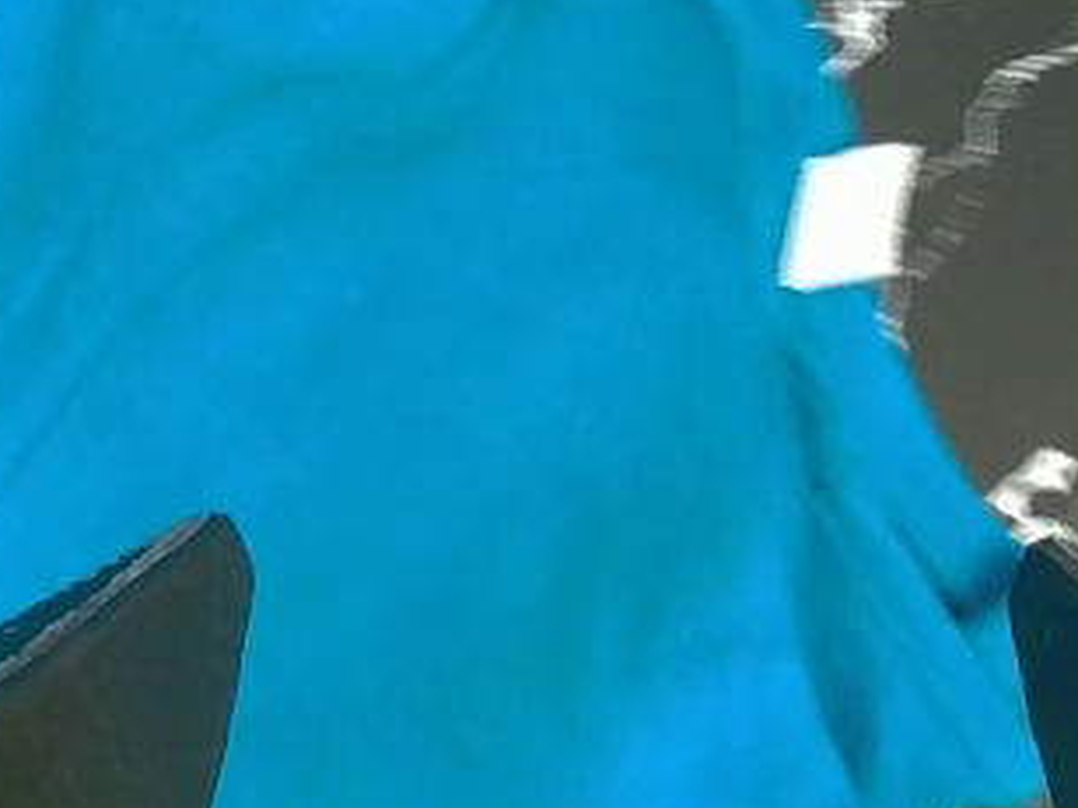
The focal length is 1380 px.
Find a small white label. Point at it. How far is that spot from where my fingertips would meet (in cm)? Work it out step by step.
Where the fingertips would meet: at (617, 571), depth ≈ 14.9 cm
Small white label: at (848, 215), depth ≈ 25.4 cm
Forward = object depth − fingertip depth = 25.4 − 14.9 = 10.5 cm
Right of the fingertips ≈ 4.2 cm
Down from the fingertips ≈ -5.2 cm
Straight-line distance = √(forward² + right² + down²) = √(10.5² + 4.2² + (-5.2)²) = 12.4 cm
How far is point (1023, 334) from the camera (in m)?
0.29
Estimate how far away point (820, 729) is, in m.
0.25
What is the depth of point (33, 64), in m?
0.19
